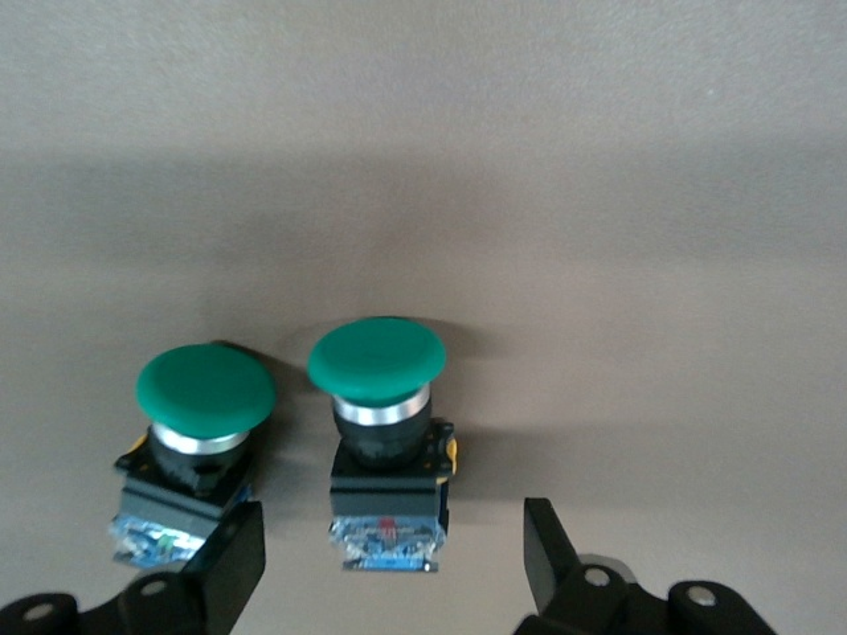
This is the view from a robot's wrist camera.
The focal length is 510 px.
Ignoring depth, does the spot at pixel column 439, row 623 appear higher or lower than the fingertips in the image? Lower.
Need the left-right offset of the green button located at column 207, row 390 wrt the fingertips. Left 0.054 meters.
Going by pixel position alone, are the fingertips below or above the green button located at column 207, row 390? Below.
